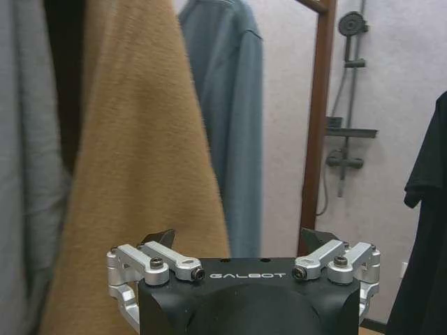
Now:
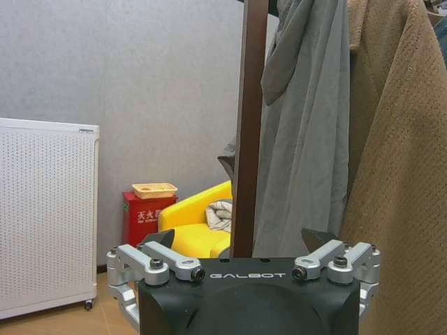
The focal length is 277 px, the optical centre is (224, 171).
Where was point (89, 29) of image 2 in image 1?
out of view
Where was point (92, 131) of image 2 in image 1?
out of view
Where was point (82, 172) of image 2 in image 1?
out of view
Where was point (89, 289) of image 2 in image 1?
out of view
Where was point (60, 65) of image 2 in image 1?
out of view
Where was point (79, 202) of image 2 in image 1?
out of view
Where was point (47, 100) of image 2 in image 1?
out of view
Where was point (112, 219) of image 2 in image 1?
out of view
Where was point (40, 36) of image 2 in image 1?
out of view
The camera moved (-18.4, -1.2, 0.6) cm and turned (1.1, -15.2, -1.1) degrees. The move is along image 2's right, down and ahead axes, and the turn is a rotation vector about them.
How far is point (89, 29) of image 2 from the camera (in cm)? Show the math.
Same point in image 1: out of view, so can't triangulate
Estimated depth ~ 156.0 cm
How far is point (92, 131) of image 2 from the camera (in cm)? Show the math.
Same point in image 1: out of view, so can't triangulate
Estimated depth ~ 132.8 cm
